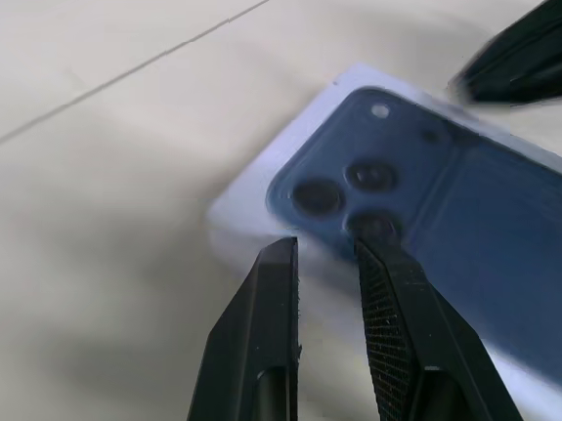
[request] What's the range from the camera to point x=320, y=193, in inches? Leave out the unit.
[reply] 4.6
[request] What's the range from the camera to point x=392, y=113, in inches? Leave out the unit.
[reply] 5.5
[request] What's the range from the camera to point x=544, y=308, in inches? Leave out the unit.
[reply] 3.9
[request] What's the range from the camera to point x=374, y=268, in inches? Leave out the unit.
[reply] 3.1
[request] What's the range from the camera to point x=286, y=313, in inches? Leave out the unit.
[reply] 2.6
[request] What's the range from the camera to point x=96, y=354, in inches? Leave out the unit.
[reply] 4.4
